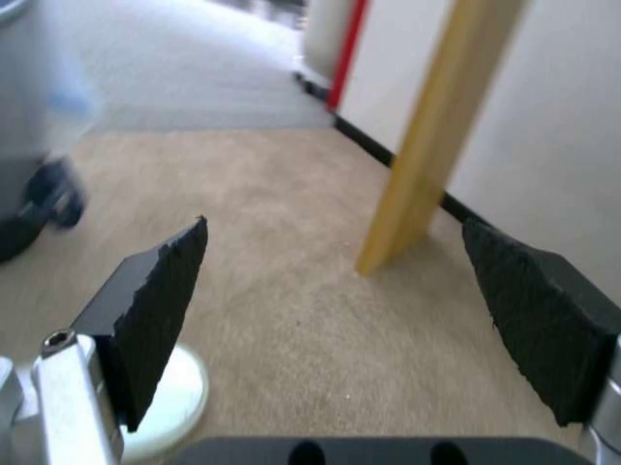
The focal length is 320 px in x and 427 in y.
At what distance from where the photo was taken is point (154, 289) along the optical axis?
3.26 inches

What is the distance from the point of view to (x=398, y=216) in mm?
711

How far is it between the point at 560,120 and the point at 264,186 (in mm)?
933

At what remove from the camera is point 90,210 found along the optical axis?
54.9 centimetres

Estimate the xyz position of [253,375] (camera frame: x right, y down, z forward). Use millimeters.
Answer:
(-81, 156, 445)

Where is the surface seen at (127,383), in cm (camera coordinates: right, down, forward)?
(-4.2, 2.7, 7.2)

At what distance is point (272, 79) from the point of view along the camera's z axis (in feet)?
5.680

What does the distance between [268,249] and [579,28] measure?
104.1 cm

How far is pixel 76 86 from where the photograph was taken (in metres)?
0.376

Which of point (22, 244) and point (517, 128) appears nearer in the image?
point (22, 244)

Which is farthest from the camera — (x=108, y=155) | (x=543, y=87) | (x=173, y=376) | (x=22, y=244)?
(x=543, y=87)

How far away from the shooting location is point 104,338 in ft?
0.223

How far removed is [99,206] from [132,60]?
77.9 centimetres

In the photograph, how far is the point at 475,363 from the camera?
63.6cm

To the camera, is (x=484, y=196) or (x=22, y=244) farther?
(x=484, y=196)

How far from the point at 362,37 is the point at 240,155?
758 mm

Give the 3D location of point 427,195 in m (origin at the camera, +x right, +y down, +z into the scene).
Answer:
(0.309, -0.068, 0.833)

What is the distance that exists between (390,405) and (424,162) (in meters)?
0.397

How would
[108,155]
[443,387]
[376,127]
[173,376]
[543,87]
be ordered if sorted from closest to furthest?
[173,376], [443,387], [108,155], [543,87], [376,127]

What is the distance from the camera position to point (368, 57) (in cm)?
133.8

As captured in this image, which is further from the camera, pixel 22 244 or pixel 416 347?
pixel 416 347

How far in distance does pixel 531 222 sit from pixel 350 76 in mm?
828

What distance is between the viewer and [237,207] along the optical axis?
0.714 metres
